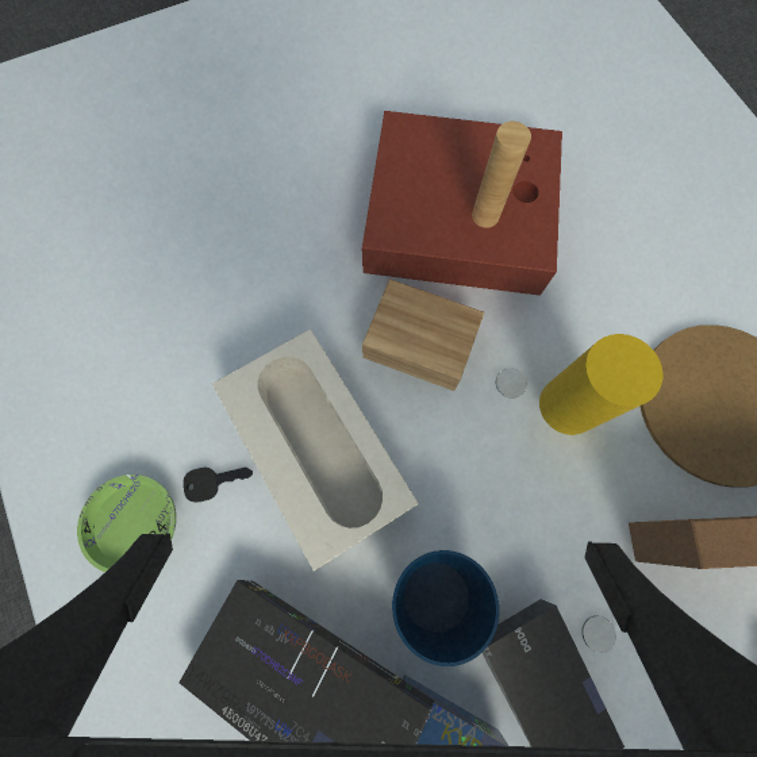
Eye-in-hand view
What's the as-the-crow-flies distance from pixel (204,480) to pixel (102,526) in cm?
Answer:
6.3 cm
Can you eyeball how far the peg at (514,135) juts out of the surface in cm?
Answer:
6.9 cm
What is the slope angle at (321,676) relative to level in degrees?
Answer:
14°
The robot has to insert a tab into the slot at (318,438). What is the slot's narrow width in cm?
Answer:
3.2 cm
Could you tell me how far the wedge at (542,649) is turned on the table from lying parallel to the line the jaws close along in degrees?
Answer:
61°
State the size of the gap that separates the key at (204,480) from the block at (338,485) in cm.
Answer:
0.7 cm
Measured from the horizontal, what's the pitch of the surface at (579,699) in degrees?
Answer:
18°
